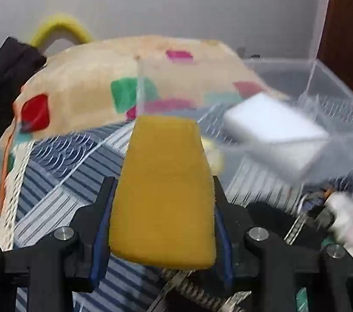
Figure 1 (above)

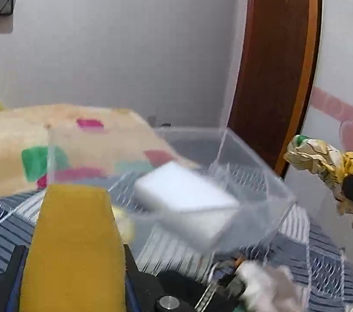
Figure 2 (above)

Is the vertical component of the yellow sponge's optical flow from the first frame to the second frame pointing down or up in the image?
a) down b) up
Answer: a) down
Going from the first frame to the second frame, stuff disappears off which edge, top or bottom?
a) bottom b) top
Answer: a) bottom
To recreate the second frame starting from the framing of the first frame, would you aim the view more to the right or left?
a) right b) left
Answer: a) right
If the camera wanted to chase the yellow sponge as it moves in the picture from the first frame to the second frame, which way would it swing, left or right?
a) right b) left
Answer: b) left
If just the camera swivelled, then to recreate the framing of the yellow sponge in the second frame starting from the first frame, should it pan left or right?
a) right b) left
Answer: a) right
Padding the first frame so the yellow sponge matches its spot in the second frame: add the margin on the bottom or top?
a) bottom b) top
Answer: b) top
